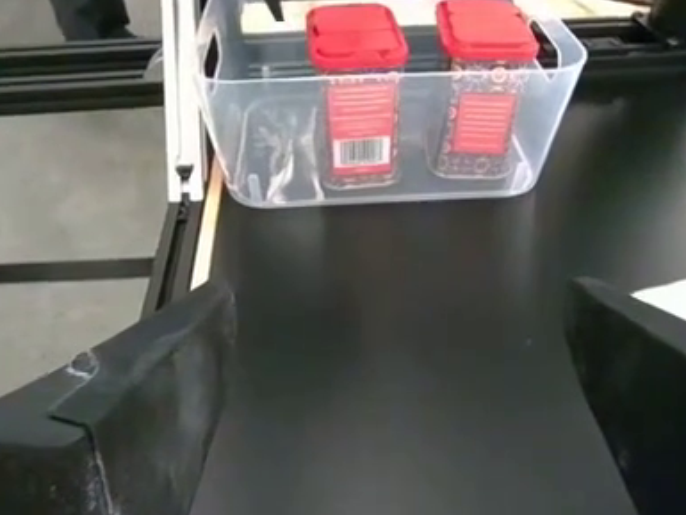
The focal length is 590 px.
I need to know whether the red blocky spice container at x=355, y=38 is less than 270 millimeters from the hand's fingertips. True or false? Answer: True.
